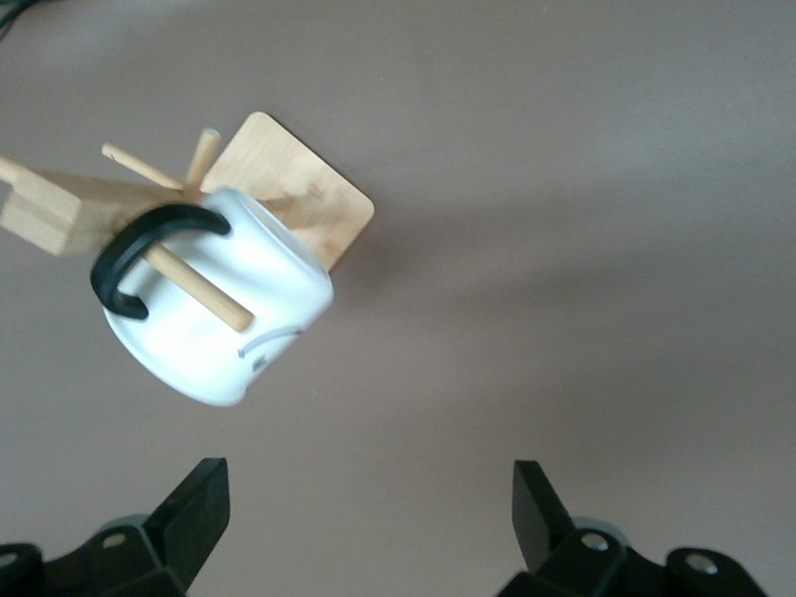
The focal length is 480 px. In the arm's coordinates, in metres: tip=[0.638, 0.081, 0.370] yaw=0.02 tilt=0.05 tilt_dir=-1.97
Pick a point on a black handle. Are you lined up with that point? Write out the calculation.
Black handle: at (169, 218)
Where the gripper would land: (399, 314)
Offset right in the image ≈ -0.090 m
Offset up in the image ≈ 0.095 m
Image right, in the arm's axes = (cos(yaw), sin(yaw)) = (cos(0.02), sin(0.02)) = (1.000, 0.020)
Image up, in the arm's axes = (-sin(yaw), cos(yaw)) = (-0.020, 1.000)
Move = offset right × image right + offset up × image up = -0.090 × (1.000, 0.020) + 0.095 × (-0.020, 1.000) = (-0.092, 0.093) m
Target = tip + move = (0.638, 0.081) + (-0.092, 0.093) = (0.546, 0.174) m
Length of the move = √((-0.092)² + 0.093²) = 0.131 m
Lined up (within 0.02 m)? 0.131 ≥ 0.02, so no
